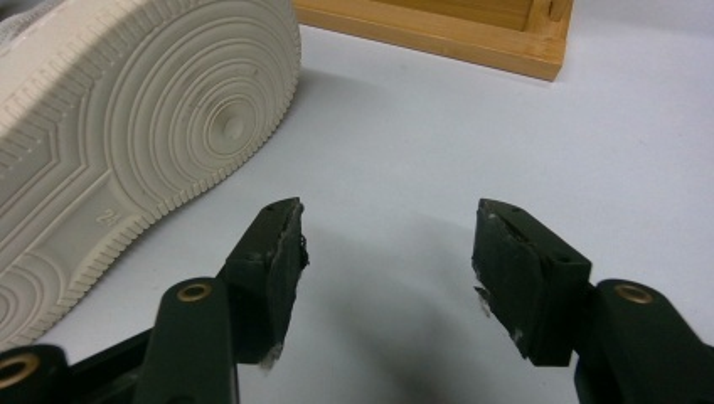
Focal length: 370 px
**Question:** In three-dimensional space, how far apart are the surface at (551, 170) and the surface at (255, 212)? Reply in plain English.
**Answer:** Around 120 millimeters, point to point.

**Question:** Of the surface at (679, 293) and the surface at (548, 307), which sits deeper in the scene? Reply in plain English.
**Answer:** I think the surface at (679, 293).

**Question:** Which is further into the scene, the surface at (255, 386) or the surface at (36, 85)? Reply in plain English.
**Answer:** The surface at (255, 386) is the more distant one.

**Question:** How far off is the surface at (255, 212) from whoever took this picture? Reply in plain English.
**Answer:** Looks like 143 millimeters.

**Question:** the camera and the surface at (372, 130) less than 300 millimeters apart? (Y/N)
**Answer:** Y

**Question:** Compute the depth of the surface at (551, 170) in camera coordinates. Reply in plain English.
**Answer:** Close to 148 millimeters.

